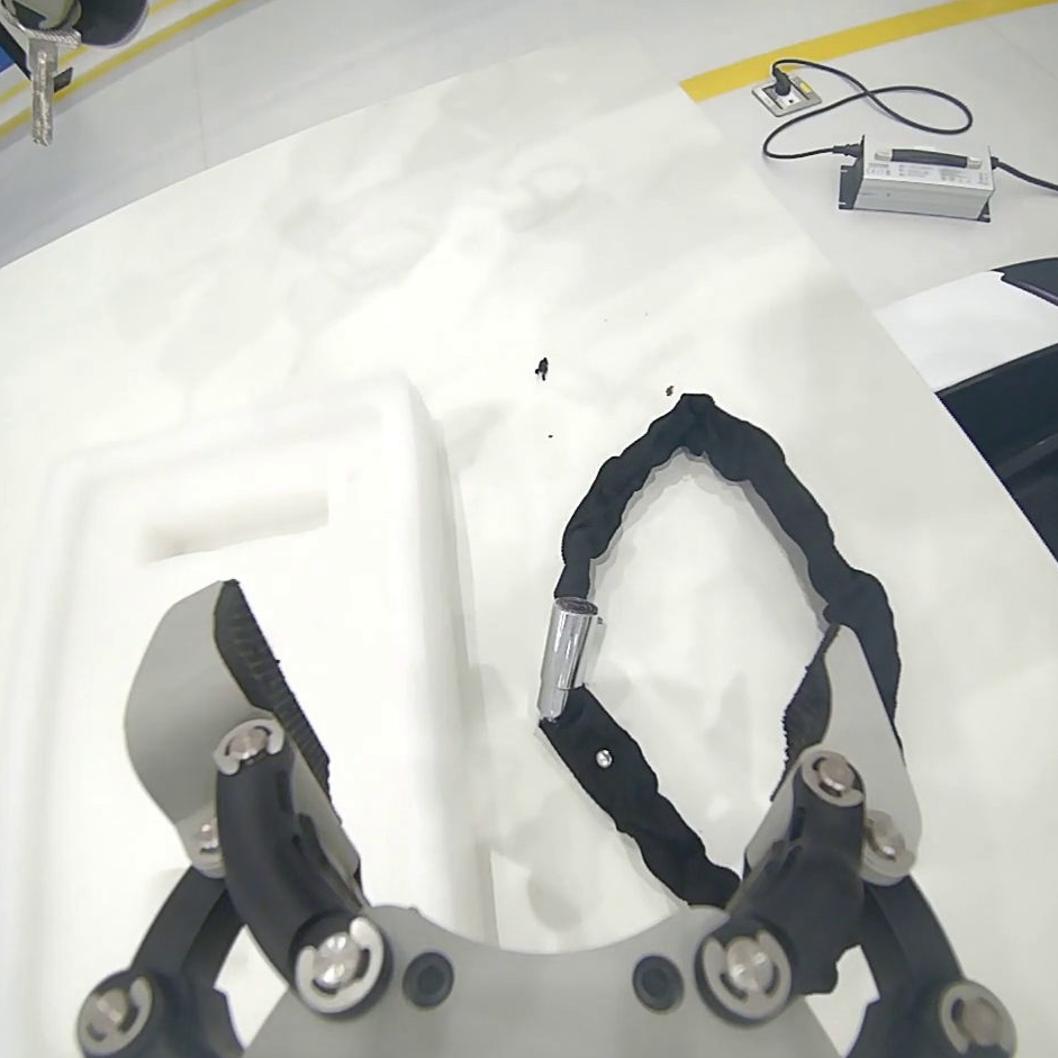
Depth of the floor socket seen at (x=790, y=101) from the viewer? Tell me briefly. Approximately 44.0 inches.
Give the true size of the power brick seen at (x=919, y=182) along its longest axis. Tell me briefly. Approximately 10.8 inches.
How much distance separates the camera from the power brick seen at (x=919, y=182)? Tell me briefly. Roughly 36.7 inches.
